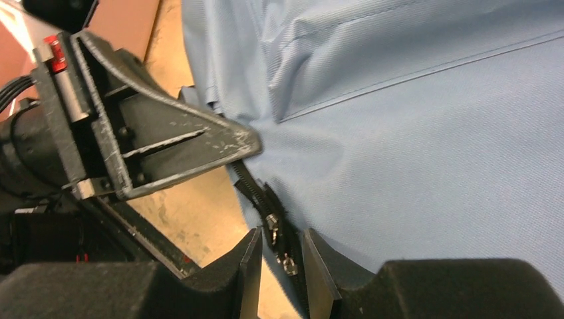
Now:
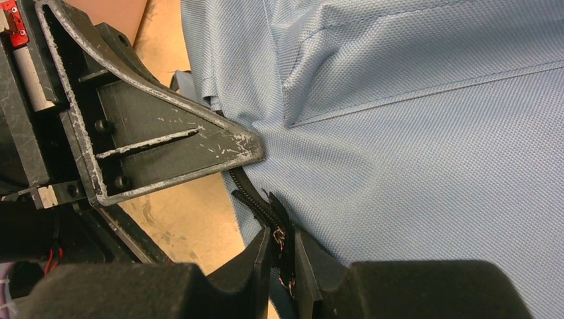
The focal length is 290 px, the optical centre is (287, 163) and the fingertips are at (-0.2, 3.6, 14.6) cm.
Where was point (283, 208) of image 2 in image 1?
[276, 195]
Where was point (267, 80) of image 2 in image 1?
[260, 85]
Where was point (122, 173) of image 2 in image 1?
[142, 170]
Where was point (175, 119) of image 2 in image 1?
[184, 123]
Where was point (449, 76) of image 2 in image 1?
[409, 68]
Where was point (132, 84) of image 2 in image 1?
[147, 95]
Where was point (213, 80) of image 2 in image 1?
[215, 88]
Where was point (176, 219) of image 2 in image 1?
[189, 219]
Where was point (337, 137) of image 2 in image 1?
[318, 127]
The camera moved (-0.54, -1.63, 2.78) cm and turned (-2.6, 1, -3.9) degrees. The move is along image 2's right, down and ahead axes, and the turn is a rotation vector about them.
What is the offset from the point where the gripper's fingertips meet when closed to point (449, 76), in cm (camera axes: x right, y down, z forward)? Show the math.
Match in image 1: (409, 68)
Lens distortion: small
With the camera's turn undone = (409, 68) rotated by (2.6, -1, 3.9) degrees = (412, 62)
Shift in x = 412 - 449 = -37 px
Pixels from centre = 412 - 287 = 125 px
Depth = (focal length · move right - pixels from centre · move ahead) / shift = (290 · (-0.54) - 125 · 2.78) / (-37) = (-156.6 - 347.5) / (-37) = -504.1 / (-37) = 13.6 cm
Right of the camera = (x - centre x) · depth / focal length = (449 - 287) · 13.6 / 290 = 7.6 cm
Down from the camera = (y - centre y) · depth / focal length = (76 - 163) · 13.6 / 290 = -4.1 cm
Offset = (right, down, depth) - fingertips = (7.6, -4.1, 13.6) - (-0.2, 3.6, 14.6) = (7.8, -7.7, -1.0) cm
Would the fingertips close on that exact spot? no
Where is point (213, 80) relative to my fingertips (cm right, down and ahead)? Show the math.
Match in image 1: (215, 88)
Lens distortion: small, but the shift is too small to rely on once the turn is undone
Depth by eye ≈ 16.2 cm
Right of the camera = (x - centre x) · depth / focal length = (213 - 287) · 16.2 / 290 = -4.1 cm
Down from the camera = (y - centre y) · depth / focal length = (80 - 163) · 16.2 / 290 = -4.6 cm
Offset = (right, down, depth) - fingertips = (-4.1, -4.6, 16.2) - (-0.2, 3.6, 14.6) = (-3.9, -8.2, 1.6) cm
Would the fingertips close on that exact spot? no
